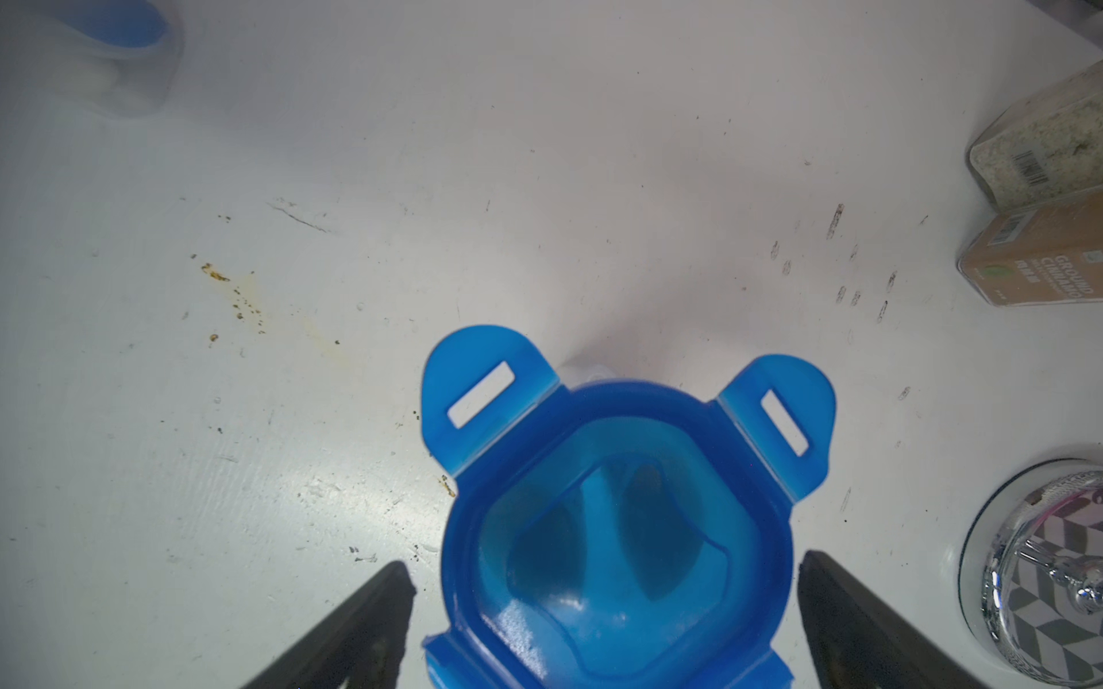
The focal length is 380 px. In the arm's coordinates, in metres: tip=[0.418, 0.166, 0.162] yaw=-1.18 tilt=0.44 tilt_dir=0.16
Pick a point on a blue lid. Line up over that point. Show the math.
Blue lid: at (618, 551)
Going straight down, the gripper lands at: (581, 563)
Gap right in the picture: about 0.010 m
Gap up in the picture: about 0.003 m
Picture right, in the arm's axes = (cos(yaw), sin(yaw)) = (cos(-1.18), sin(-1.18)) = (0.381, -0.925)
Picture up, in the arm's axes = (-sin(yaw), cos(yaw)) = (0.925, 0.381)
Move = gap right * picture right + gap up * picture up = 0.010 * (0.381, -0.925) + 0.003 * (0.925, 0.381) = (0.007, -0.008) m
New position = tip + move = (0.418, 0.166) + (0.007, -0.008) = (0.425, 0.158) m
Distance to move = sqrt(0.007^2 + (-0.008)^2) = 0.011 m
Already lined up (within 0.02 m)? 0.011 < 0.02, so yes
